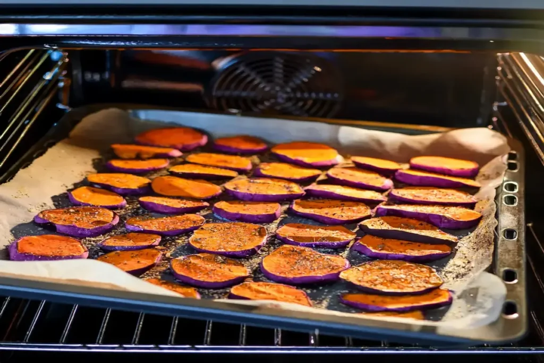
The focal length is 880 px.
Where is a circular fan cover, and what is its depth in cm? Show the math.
Position in the image: (277, 85)
Edge pixels: (212, 83), (341, 87)
Size in pixels = sqrt((341 - 212)**2 + (87 - 83)**2) = 129 px
Physical size ~ 13.4 cm
Depth = focal length * physical size / size in pixels = 880 * 13.4 / 129 = 91.4 cm
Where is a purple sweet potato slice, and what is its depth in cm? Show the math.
Position in the image: (398, 301)
Edge pixels: (341, 301), (452, 299)
Size in pixels = sqrt((452 - 341)**2 + (301 - 299)**2) = 111 px
Physical size ~ 8.6 cm
Depth = focal length * physical size / size in pixels = 880 * 8.6 / 111 = 68.2 cm
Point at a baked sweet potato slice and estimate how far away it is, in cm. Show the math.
Position in the image: (433, 214)
Edge pixels: (376, 208), (480, 219)
Size in pixels = sqrt((480 - 376)**2 + (219 - 208)**2) = 105 px
Physical size ~ 9.6 cm
Depth = focal length * physical size / size in pixels = 880 * 9.6 / 105 = 80.5 cm
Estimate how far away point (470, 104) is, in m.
0.908
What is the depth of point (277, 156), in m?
0.944
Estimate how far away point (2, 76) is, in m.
0.837
